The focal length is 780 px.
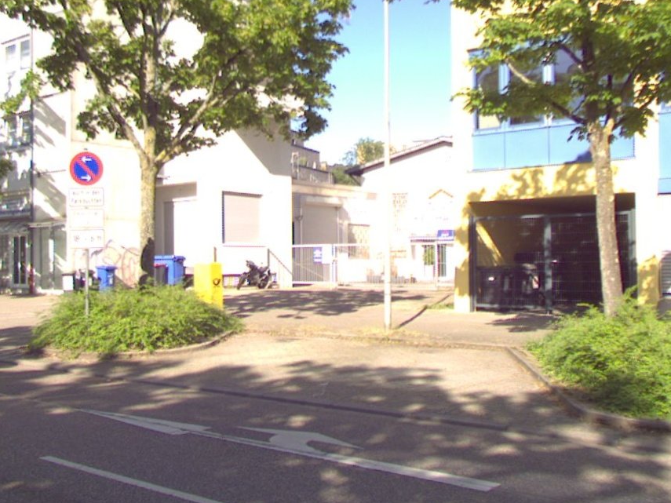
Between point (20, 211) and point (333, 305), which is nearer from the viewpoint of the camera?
point (333, 305)

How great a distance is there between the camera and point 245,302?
23.5m

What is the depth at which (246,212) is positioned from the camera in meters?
32.2

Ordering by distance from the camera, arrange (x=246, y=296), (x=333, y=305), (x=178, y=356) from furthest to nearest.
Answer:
(x=246, y=296), (x=333, y=305), (x=178, y=356)

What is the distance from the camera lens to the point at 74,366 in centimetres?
1195

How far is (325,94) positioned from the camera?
610 inches

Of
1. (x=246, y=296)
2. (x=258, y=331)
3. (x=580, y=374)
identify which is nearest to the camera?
(x=580, y=374)

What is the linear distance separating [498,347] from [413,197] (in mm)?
30860

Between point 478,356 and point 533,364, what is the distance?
159cm

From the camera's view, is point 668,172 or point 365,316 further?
point 365,316

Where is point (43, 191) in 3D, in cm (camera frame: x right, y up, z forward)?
(-1099, 218, 2855)

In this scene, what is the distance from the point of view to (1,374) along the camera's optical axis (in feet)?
36.6

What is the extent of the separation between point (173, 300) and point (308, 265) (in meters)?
25.1

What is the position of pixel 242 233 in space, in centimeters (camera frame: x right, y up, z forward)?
(-385, 72, 3188)

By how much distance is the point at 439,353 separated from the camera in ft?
41.7

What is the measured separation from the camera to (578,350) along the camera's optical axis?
971 cm

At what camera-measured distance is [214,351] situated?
13.3m

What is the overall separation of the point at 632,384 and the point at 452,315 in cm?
1003

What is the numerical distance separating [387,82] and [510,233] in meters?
6.97

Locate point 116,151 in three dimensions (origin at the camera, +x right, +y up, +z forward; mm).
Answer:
(-8270, 3658, 28773)

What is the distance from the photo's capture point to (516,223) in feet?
67.4

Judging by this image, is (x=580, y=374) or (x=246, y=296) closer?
(x=580, y=374)

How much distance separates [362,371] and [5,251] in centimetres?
2345
